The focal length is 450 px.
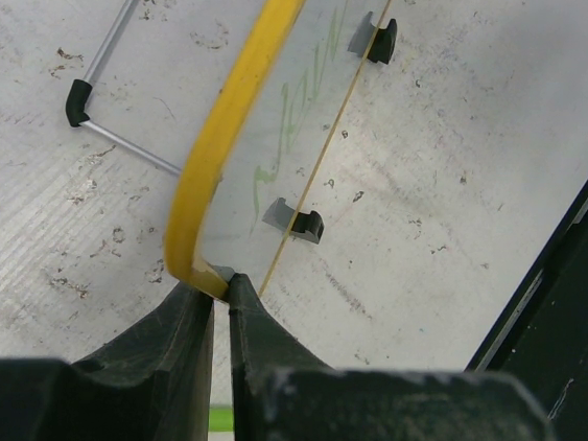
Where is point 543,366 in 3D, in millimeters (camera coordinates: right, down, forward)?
(200, 118, 390)

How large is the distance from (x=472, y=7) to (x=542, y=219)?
182 mm

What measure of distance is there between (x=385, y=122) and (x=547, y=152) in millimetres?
161

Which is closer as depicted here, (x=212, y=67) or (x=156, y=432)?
(x=156, y=432)

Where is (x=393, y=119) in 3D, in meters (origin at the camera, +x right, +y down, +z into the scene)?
(0.071, -0.073, 0.343)

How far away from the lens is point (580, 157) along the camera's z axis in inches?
16.76

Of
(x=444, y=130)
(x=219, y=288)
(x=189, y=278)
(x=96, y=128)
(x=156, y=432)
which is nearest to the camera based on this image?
(x=156, y=432)

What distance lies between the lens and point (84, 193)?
0.25m

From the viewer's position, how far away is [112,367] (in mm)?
70

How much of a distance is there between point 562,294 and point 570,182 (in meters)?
0.10

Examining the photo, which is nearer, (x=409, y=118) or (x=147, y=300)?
(x=147, y=300)

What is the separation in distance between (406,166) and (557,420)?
246mm

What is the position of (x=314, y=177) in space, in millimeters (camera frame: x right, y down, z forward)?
(13, -29, 312)

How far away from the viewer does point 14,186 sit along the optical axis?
0.764 feet

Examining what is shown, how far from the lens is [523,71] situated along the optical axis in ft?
1.32

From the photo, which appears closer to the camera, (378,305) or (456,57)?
(378,305)

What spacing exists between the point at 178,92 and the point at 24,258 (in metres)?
0.13

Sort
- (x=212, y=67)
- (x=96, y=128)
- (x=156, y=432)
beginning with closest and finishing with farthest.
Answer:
1. (x=156, y=432)
2. (x=96, y=128)
3. (x=212, y=67)

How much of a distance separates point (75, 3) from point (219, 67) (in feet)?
0.30

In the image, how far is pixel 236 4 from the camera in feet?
0.97

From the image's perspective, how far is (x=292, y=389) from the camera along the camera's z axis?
0.110 feet

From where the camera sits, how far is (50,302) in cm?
23.7

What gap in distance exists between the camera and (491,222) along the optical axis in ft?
1.24
